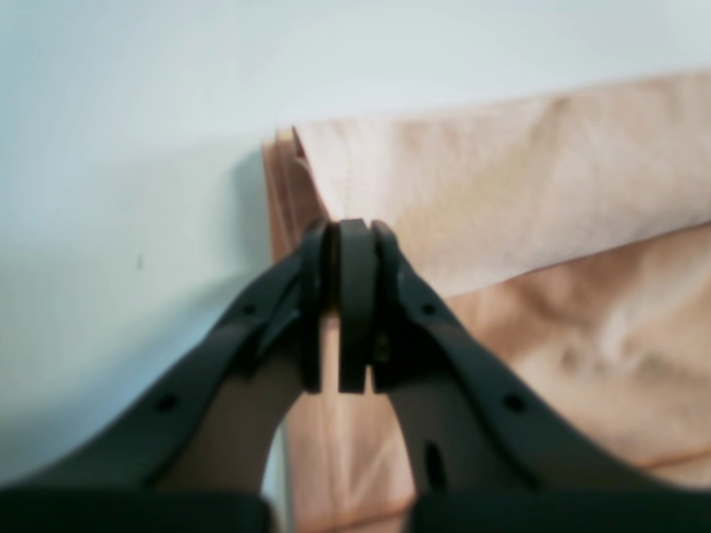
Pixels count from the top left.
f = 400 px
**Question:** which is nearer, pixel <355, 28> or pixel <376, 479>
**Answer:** Pixel <376, 479> sits closer.

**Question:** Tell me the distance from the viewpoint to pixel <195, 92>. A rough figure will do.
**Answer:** Roughly 6 inches.

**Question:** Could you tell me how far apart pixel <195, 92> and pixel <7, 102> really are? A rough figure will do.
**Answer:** They're about 3 inches apart.

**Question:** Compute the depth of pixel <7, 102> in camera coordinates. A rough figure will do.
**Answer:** Roughly 6 inches from the viewpoint.

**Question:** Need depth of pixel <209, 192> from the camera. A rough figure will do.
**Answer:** I'd estimate 6 inches.

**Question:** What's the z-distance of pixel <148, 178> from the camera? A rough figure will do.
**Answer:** Roughly 6 inches from the viewpoint.

